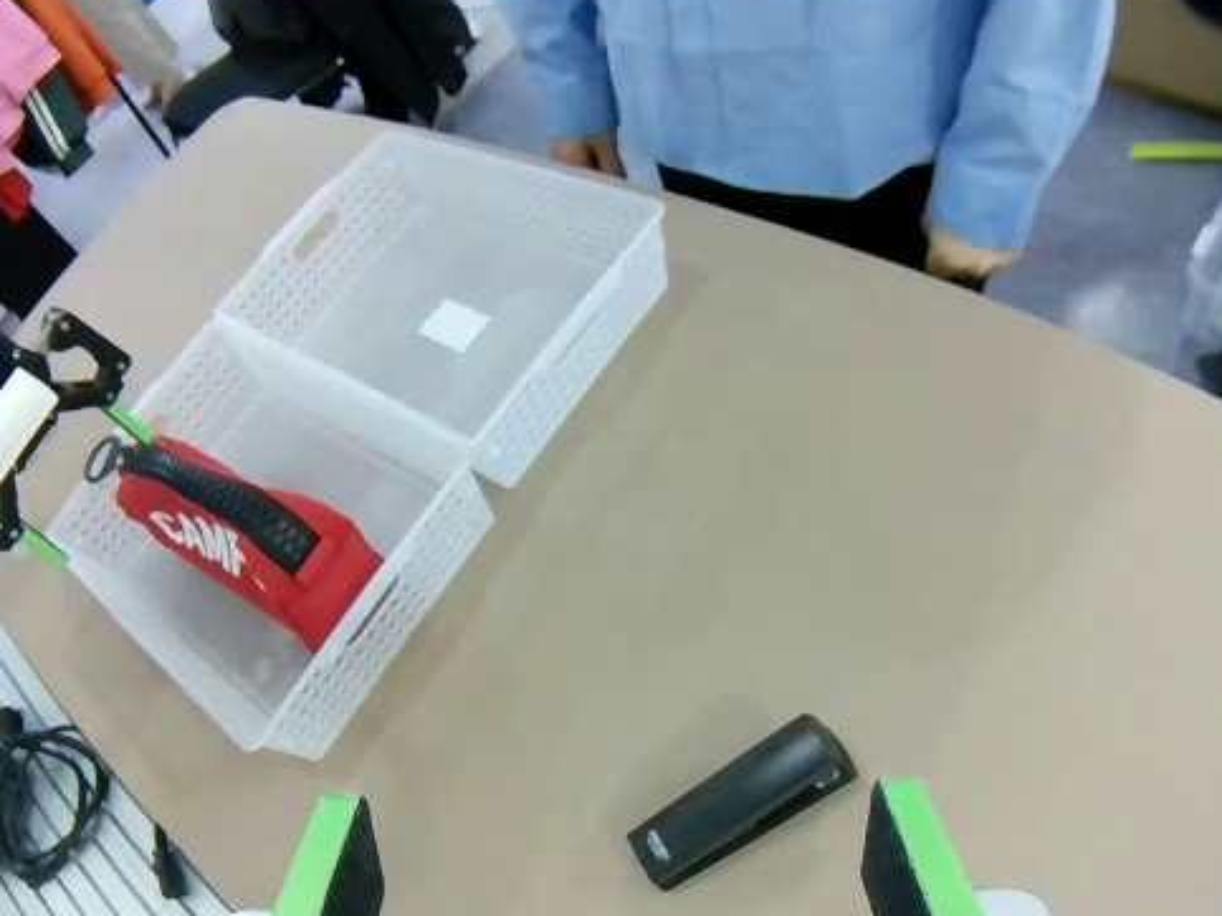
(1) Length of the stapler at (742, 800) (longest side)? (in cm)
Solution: About 11.6 centimetres.
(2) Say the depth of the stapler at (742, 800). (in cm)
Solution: About 42.5 centimetres.
